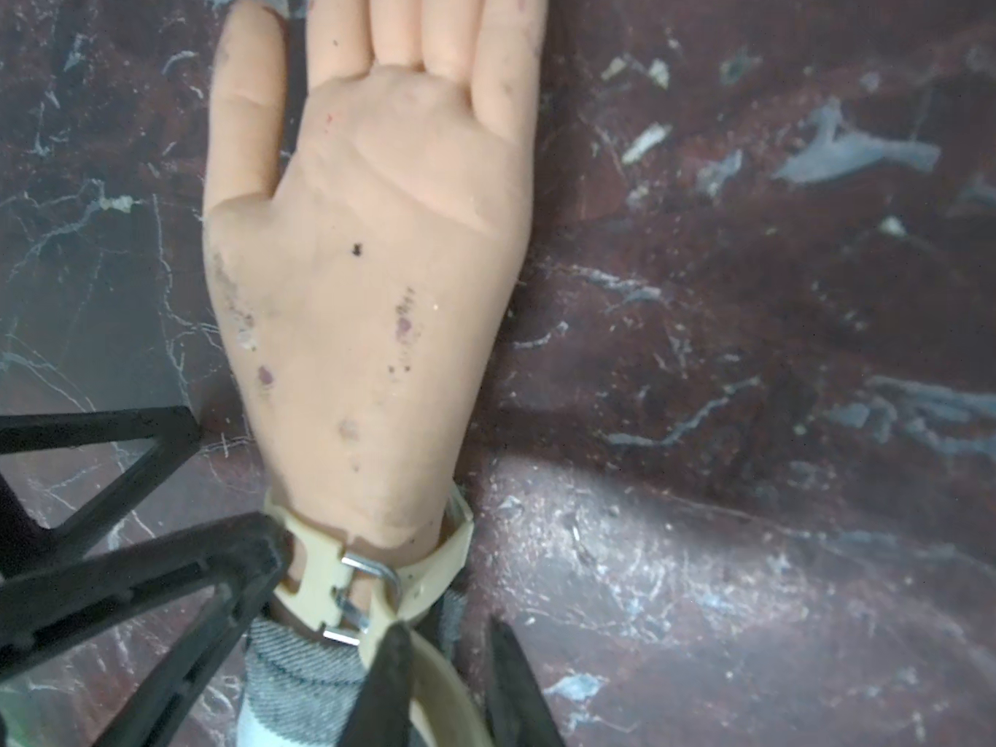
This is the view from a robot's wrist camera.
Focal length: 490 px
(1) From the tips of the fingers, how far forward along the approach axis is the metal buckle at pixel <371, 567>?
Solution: 0.021 meters
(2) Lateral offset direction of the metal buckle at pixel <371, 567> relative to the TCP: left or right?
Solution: left
